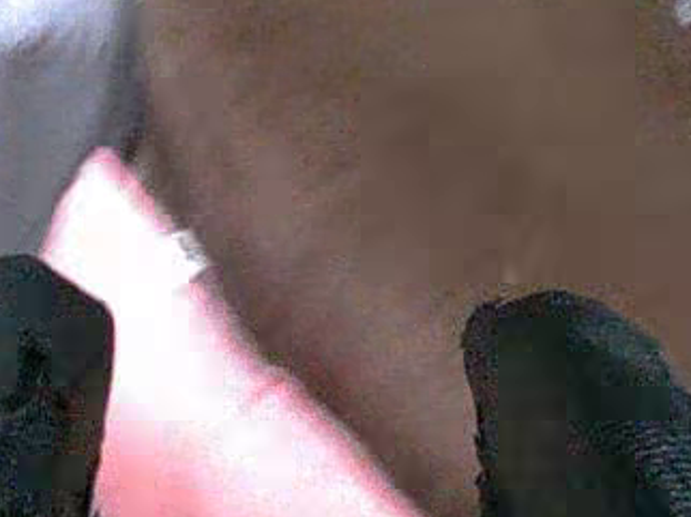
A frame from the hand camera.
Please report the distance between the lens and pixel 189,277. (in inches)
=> 16.3
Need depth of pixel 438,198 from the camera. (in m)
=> 0.393
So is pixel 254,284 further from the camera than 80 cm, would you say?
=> No.
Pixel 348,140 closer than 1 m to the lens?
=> Yes.
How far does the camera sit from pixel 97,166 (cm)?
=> 46.4
